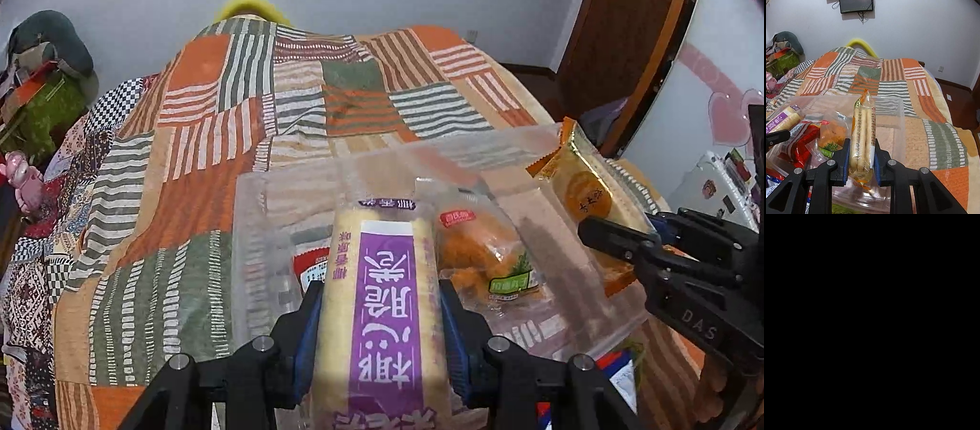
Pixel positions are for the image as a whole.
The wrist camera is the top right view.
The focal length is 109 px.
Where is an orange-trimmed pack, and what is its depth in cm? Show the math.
Location: (862, 132)
Endpoints: (850, 138), (875, 139)
Size in pixels = √((875 - 850)² + (139 - 138)²) = 25 px
Physical size ≈ 2.3 cm
Distance from the camera = focal length · physical size / size in pixels = 109 · 2.3 / 25 = 10.0 cm
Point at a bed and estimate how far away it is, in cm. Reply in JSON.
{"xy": [941, 140], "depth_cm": 15.9}
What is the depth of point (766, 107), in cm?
55.3
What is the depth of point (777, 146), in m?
0.156
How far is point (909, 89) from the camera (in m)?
0.392
